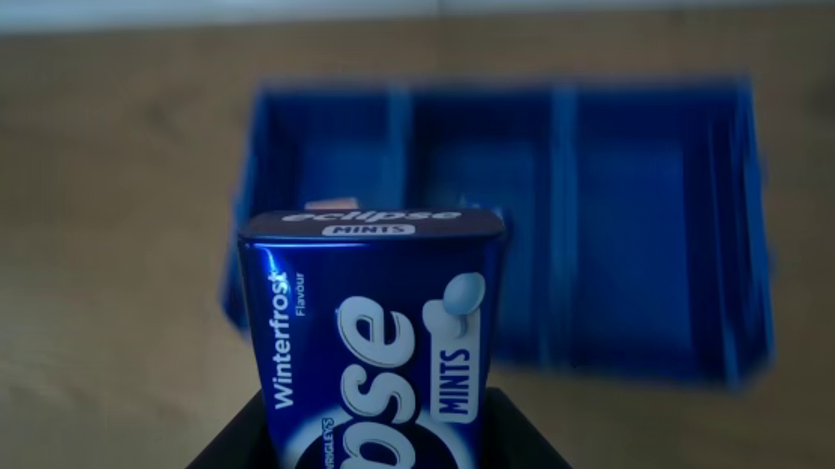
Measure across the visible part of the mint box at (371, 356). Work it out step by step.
Actual size ≈ 3.3 cm
Endpoints: (255, 356), (488, 356)
Size in pixels = 488 - 255 = 233 px
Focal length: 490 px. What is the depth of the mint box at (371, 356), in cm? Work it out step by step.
Distance = focal length · actual size / size in pixels = 490 · 3.3 / 233 = 6.9 cm
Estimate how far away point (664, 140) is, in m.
0.336
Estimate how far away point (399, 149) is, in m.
0.298
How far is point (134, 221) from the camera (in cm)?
41.1
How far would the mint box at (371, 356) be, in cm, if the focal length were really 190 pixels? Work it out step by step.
Distance = focal length · actual size / size in pixels = 190 · 3.3 / 233 = 2.7 cm
